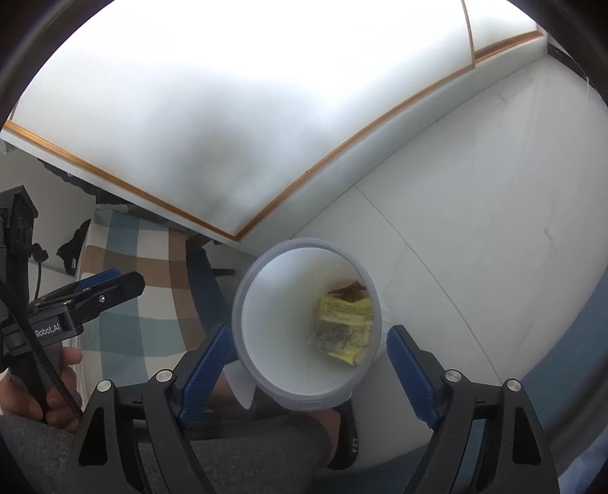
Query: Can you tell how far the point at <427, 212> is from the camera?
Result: 43 centimeters or so.
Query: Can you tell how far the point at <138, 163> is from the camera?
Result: 26 centimeters or so.
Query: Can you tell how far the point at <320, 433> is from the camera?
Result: 26 centimeters or so.
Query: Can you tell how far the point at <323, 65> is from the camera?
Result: 26 centimeters or so.
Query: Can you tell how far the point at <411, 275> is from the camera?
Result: 42 centimeters or so.
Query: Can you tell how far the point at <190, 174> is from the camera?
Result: 32 centimeters or so.
